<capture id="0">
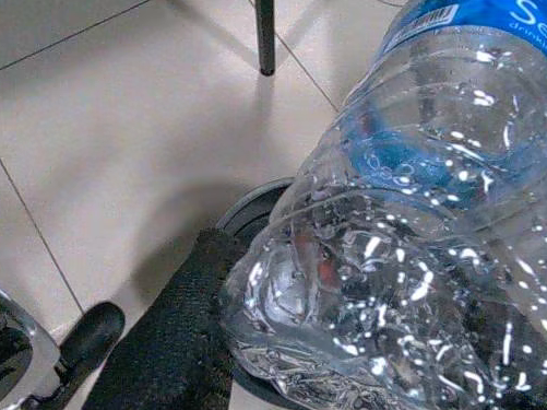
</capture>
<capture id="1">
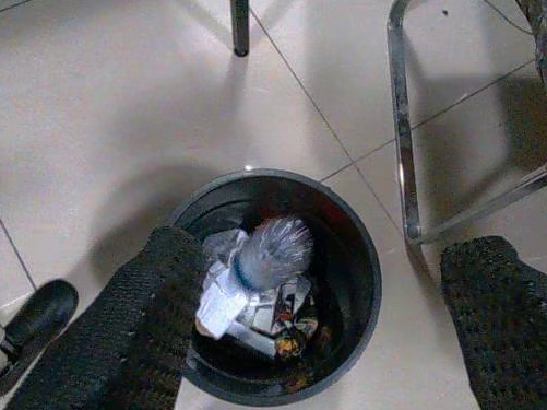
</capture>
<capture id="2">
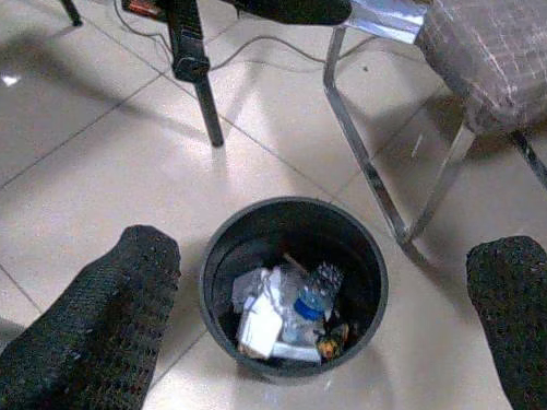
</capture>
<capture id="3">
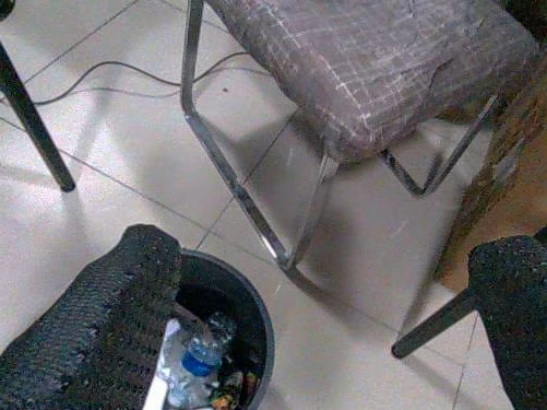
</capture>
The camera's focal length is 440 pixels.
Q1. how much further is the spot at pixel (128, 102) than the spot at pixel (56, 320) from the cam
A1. Approximately 92.7cm

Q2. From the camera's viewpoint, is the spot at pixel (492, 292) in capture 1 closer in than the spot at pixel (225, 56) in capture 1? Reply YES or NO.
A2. YES

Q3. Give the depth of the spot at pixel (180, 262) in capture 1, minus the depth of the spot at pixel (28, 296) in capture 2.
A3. -72.9cm

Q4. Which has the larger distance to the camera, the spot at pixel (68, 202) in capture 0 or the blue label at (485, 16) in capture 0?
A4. The spot at pixel (68, 202) in capture 0

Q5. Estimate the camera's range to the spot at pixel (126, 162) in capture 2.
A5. Approximately 95.5cm

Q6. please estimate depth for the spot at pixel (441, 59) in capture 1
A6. Approximately 83.0cm

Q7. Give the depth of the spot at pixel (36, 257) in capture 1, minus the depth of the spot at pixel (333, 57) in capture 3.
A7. 14.8cm

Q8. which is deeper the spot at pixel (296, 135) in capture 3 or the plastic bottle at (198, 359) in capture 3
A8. The spot at pixel (296, 135) in capture 3

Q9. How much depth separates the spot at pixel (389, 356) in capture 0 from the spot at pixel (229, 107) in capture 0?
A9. Approximately 73.1cm

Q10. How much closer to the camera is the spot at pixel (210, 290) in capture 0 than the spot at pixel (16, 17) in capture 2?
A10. 112.0cm

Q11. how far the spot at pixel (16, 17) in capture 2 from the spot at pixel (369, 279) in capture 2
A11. Approximately 116.2cm

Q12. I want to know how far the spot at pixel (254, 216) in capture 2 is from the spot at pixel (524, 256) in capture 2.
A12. Approximately 53.9cm

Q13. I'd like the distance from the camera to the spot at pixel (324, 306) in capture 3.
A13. Approximately 80.1cm

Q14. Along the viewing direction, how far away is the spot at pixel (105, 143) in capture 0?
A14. Approximately 76.7cm

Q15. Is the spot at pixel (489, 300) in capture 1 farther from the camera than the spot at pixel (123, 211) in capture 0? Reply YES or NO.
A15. NO

